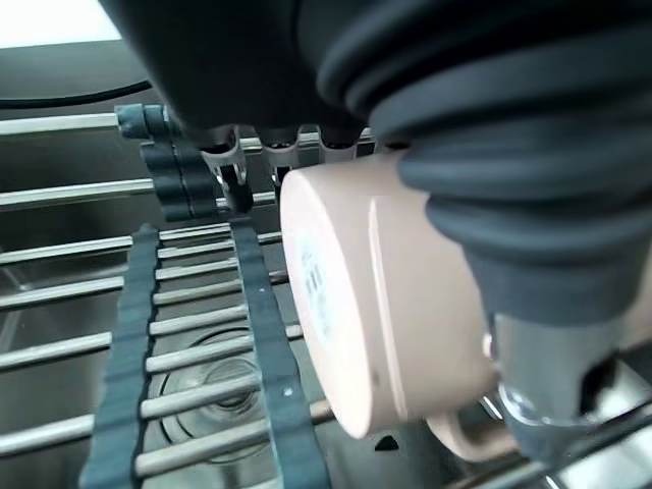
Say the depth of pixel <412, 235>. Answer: about 73 millimeters
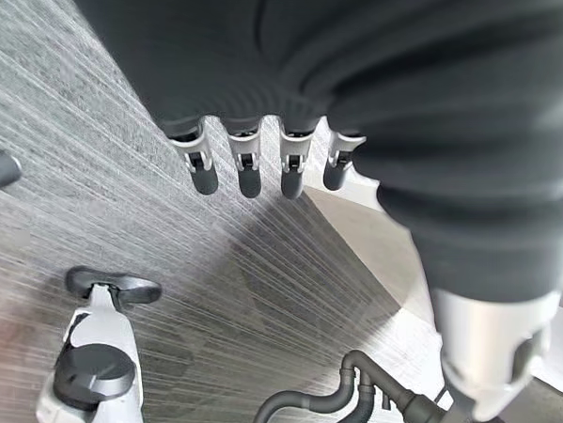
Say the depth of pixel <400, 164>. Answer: about 63 millimeters
